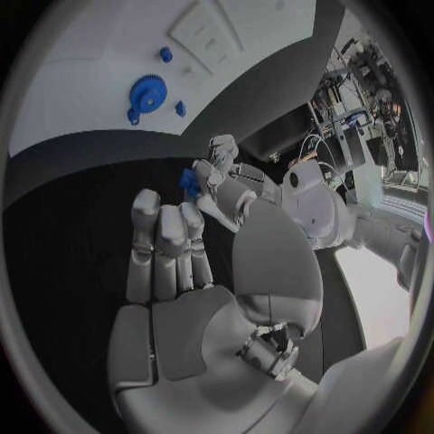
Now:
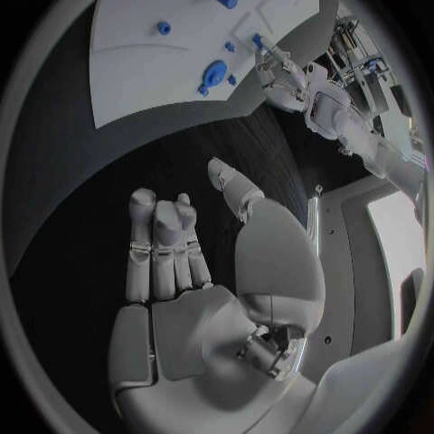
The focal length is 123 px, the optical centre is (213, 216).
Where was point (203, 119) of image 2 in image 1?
[152, 154]
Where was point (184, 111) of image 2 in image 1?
[118, 141]
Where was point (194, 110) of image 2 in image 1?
[134, 141]
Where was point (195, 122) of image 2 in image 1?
[140, 155]
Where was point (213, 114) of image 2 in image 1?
[166, 149]
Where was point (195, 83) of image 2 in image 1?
[122, 106]
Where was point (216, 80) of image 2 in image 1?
[147, 104]
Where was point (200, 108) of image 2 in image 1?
[142, 140]
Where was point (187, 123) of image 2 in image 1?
[128, 155]
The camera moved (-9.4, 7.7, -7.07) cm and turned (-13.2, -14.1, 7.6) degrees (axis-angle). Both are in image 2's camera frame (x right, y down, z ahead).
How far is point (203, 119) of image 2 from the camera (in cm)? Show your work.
Match in image 1: (152, 154)
Lens distortion: too large to triangulate
Depth ≈ 40.0 cm
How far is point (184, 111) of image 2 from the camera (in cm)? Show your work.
Match in image 1: (118, 141)
Lens distortion: too large to triangulate
Depth ≈ 28.2 cm
